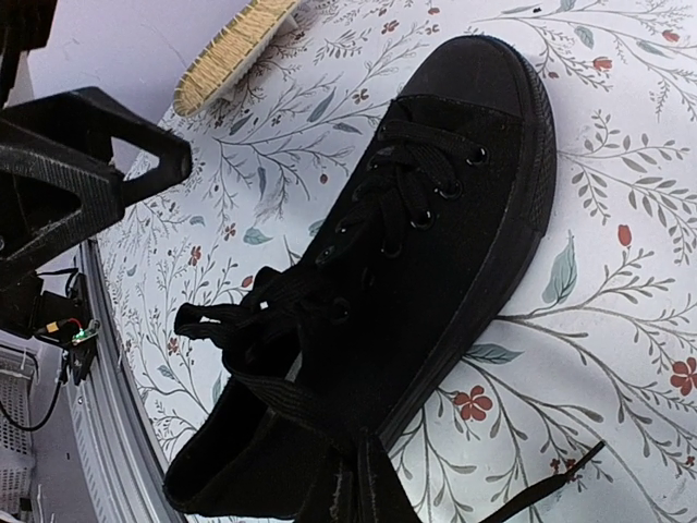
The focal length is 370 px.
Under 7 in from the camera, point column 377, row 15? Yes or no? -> No.
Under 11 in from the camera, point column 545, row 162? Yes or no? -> Yes.
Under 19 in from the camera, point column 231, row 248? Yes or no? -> Yes.
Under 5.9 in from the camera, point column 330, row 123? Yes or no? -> No.
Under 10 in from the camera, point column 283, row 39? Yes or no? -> No.
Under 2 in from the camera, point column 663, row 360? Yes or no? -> No.
